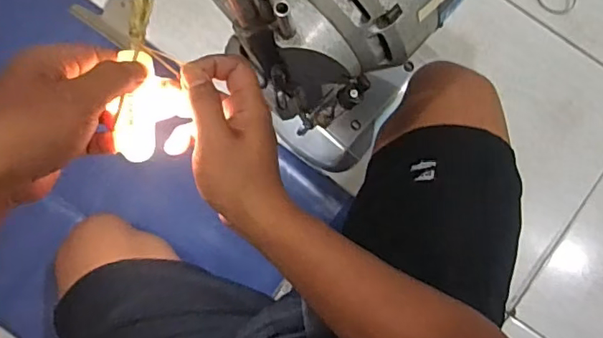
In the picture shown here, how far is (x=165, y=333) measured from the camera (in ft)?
1.880

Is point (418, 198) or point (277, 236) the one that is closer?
point (277, 236)

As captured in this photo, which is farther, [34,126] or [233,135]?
[233,135]

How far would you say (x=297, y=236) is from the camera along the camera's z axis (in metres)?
0.372

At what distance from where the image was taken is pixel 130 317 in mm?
598

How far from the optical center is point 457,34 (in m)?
0.783

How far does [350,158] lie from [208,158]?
447mm

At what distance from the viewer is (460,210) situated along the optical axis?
521mm

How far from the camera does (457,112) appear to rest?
1.682 ft

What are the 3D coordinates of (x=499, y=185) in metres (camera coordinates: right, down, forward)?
(0.207, 0.017, 0.521)

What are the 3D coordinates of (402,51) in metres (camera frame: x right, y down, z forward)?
(0.078, -0.089, 0.389)

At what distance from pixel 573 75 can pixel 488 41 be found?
0.456 ft

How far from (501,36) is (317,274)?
0.572m

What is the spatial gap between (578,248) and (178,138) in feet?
2.083

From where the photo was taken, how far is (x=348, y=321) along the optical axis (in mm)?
376

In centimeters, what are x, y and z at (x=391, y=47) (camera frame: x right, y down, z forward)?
(6.8, -9.0, 38.4)

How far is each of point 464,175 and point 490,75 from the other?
0.333 m

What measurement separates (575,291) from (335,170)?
1.362ft

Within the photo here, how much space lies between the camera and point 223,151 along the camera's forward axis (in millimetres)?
369

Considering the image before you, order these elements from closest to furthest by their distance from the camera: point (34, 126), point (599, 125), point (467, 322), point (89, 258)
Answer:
1. point (34, 126)
2. point (467, 322)
3. point (89, 258)
4. point (599, 125)

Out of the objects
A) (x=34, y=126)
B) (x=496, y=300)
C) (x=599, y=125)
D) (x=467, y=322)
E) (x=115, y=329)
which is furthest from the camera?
(x=599, y=125)

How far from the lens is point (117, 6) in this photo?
81.0cm

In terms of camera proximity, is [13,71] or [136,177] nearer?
[13,71]
